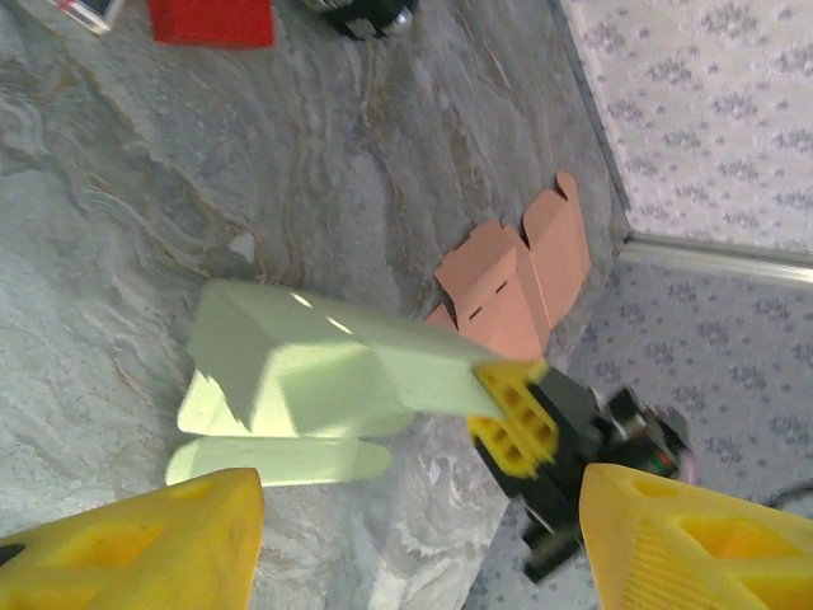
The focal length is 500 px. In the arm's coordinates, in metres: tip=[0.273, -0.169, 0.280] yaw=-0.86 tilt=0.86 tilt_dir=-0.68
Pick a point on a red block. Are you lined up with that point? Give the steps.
Red block: at (241, 24)
Going straight down, the gripper lands at: (44, 272)
Gap right in the image ≈ 0.112 m
Gap up in the image ≈ 0.129 m
Image right, in the arm's axes = (cos(yaw), sin(yaw)) = (cos(-0.86), sin(-0.86)) = (0.652, -0.758)
Image up, in the arm's axes = (-sin(yaw), cos(yaw)) = (0.758, 0.652)
Move = gap right × image right + gap up × image up = 0.112 × (0.652, -0.758) + 0.129 × (0.758, 0.652) = (0.171, -0.001) m
New position = tip + move = (0.273, -0.169) + (0.171, -0.001) = (0.444, -0.170) m
Distance to move = √(0.171² + (-0.001)²) = 0.171 m
Lined up (within 0.02 m)? 0.171 ≥ 0.02, so no
